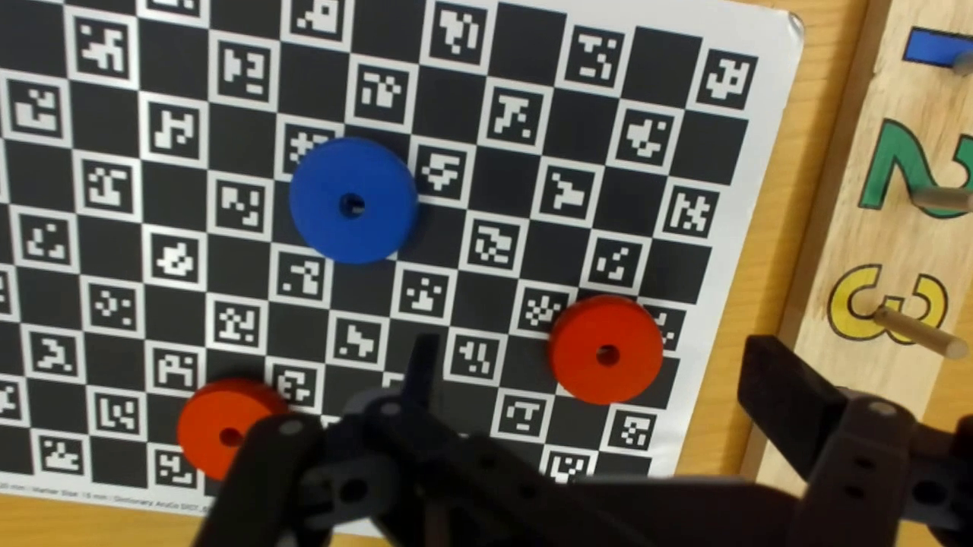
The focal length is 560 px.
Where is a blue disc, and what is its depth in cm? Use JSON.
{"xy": [353, 184], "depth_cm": 16.2}
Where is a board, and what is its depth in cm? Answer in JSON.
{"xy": [582, 143], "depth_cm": 16.9}
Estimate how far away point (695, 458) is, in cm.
21.4
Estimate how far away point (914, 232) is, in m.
0.183
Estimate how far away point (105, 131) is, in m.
0.166
